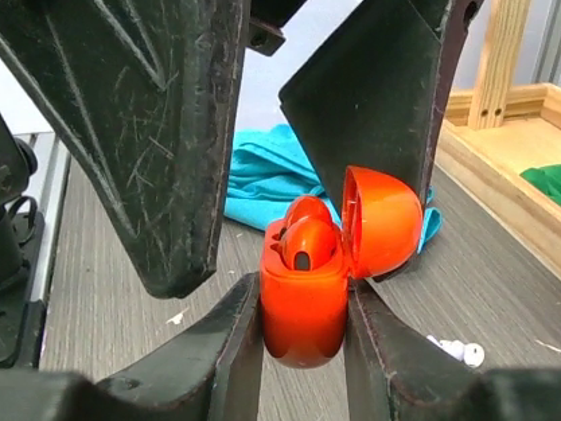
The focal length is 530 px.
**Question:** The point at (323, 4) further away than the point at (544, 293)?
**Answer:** yes

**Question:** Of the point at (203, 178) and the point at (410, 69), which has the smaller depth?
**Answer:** the point at (203, 178)

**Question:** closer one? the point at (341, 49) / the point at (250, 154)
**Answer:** the point at (341, 49)

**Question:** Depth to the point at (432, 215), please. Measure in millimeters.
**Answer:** about 497 mm

